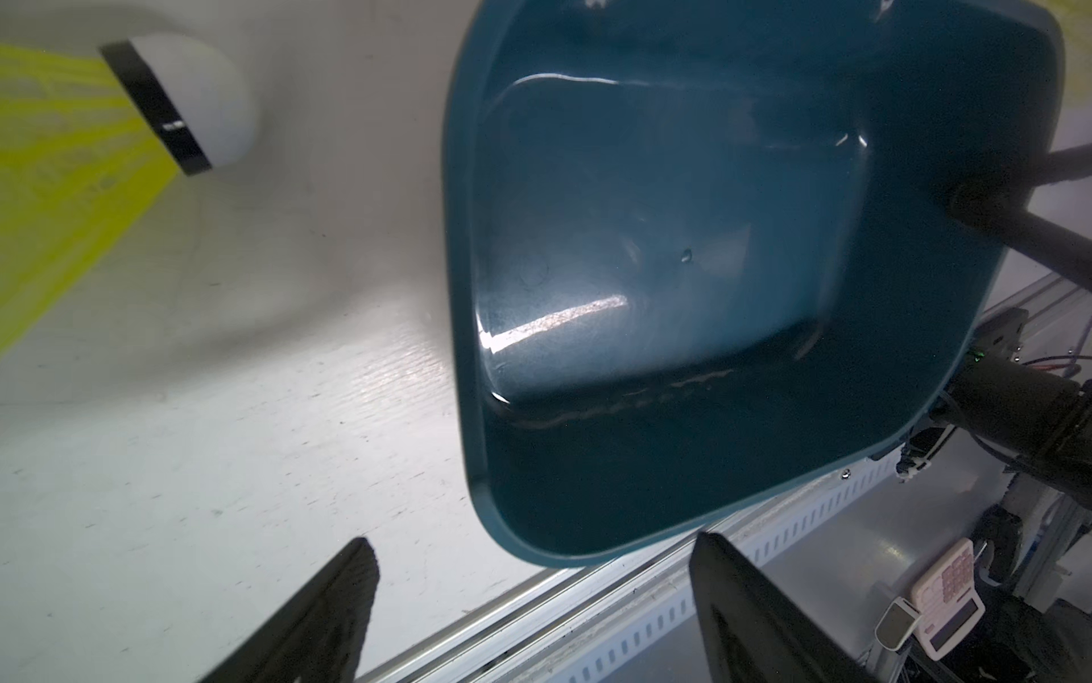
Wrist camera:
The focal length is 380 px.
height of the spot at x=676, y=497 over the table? 5.1cm
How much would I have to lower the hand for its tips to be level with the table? 7.9cm
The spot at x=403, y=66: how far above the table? 0.0cm
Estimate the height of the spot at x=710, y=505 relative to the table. 5.9cm
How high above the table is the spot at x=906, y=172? 2.5cm
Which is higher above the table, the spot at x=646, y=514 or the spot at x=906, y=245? The spot at x=646, y=514
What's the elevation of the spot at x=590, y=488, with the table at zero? 3.5cm
